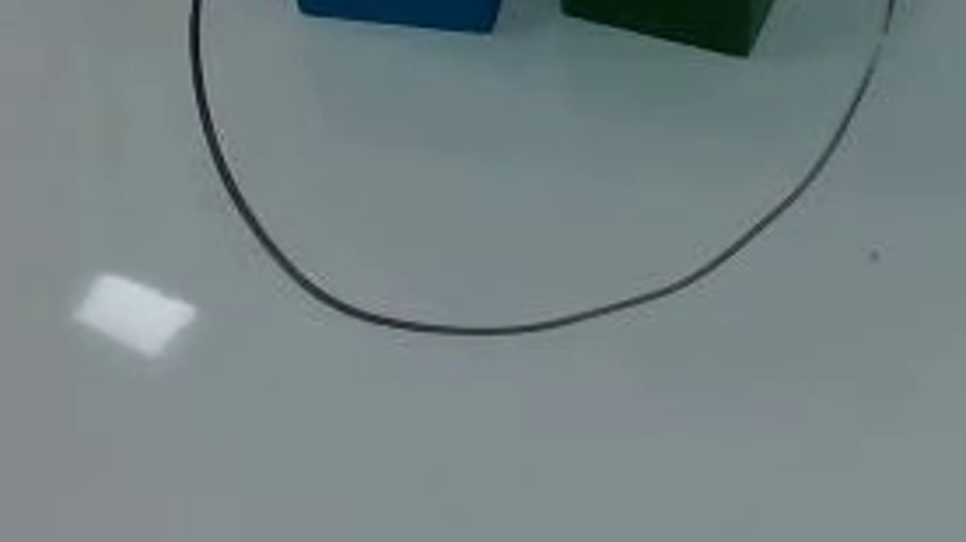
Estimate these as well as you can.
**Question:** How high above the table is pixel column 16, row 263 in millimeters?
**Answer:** 0 mm

